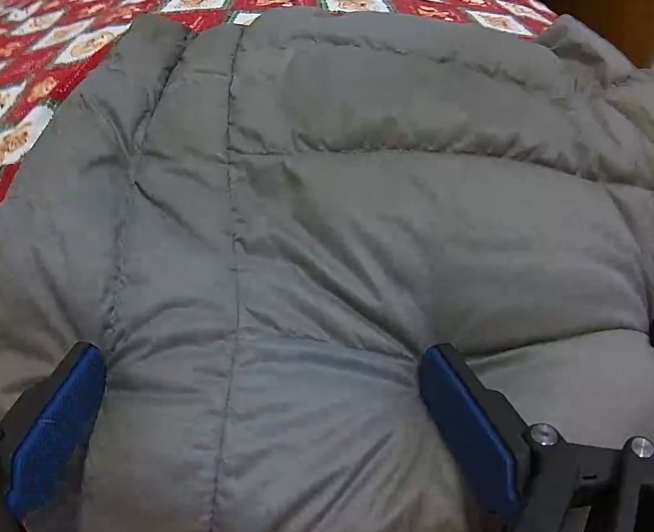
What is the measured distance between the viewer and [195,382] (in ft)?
0.332

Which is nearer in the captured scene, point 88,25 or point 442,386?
point 442,386

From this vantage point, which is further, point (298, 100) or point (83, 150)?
point (298, 100)

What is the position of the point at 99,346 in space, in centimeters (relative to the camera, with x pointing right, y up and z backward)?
(-6.6, -2.5, -10.5)

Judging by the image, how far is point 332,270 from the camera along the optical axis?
4.93 inches

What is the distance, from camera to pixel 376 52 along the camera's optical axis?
0.192 metres

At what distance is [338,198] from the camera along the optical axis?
0.455 feet

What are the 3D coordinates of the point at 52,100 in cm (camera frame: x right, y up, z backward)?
(-21.9, 13.4, -25.5)

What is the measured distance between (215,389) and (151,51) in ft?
0.635

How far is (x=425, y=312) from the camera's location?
0.124m

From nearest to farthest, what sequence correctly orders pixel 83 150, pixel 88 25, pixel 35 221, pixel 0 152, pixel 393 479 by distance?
pixel 393 479 < pixel 35 221 < pixel 83 150 < pixel 0 152 < pixel 88 25

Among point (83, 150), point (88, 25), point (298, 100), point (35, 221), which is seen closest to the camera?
point (35, 221)

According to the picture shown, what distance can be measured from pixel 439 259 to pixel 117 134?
0.137 metres

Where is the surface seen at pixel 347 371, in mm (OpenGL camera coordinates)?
(6, -29, -110)

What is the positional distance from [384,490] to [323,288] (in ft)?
0.204

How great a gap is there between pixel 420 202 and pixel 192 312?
0.277 ft

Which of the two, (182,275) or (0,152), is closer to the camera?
(182,275)

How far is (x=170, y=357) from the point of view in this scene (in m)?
0.105

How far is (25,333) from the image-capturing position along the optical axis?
0.097m

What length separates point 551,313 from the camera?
12.2 cm

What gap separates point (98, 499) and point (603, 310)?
0.165 metres

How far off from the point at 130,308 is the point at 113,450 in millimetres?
44

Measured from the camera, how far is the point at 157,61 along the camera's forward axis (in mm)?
189
